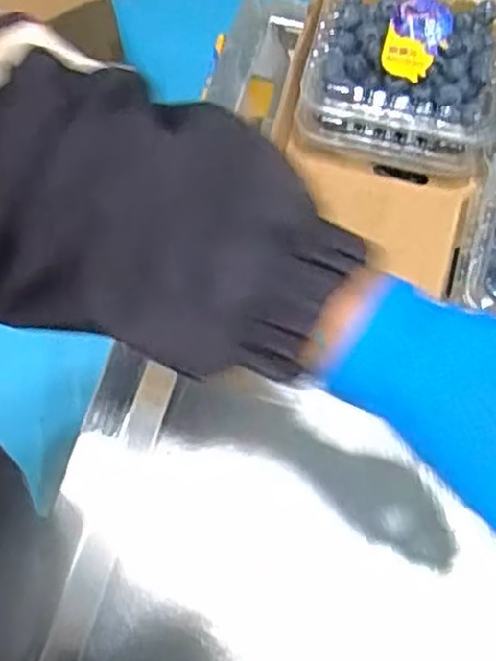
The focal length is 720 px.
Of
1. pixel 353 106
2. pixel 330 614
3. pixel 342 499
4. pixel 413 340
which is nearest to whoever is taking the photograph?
pixel 413 340

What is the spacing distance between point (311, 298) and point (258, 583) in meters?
0.526

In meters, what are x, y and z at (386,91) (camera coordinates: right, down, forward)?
(0.089, -0.154, 0.471)

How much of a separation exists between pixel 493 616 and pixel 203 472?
0.980ft

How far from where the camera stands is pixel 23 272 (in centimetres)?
28.7

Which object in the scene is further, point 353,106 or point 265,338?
point 353,106

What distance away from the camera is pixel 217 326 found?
27.1 centimetres

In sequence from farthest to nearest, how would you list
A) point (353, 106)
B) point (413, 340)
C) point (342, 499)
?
point (342, 499)
point (353, 106)
point (413, 340)

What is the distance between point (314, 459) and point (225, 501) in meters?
0.226

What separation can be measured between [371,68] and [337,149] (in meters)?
0.058

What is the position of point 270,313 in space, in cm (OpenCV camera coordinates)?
(0.8, -0.6, 26.6)

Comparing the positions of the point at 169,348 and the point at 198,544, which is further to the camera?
the point at 198,544

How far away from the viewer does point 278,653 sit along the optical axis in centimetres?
69.4

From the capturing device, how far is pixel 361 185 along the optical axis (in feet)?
1.734

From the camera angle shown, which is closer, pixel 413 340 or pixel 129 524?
pixel 413 340

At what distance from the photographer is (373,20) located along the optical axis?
49.2 centimetres

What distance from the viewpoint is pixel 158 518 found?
0.751 metres

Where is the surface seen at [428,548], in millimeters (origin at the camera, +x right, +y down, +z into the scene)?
(126, 152, 515)

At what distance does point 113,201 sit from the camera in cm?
26.5

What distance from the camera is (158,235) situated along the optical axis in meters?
0.263

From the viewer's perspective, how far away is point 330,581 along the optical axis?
2.302 ft

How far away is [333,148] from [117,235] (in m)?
0.286

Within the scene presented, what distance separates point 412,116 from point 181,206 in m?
0.260
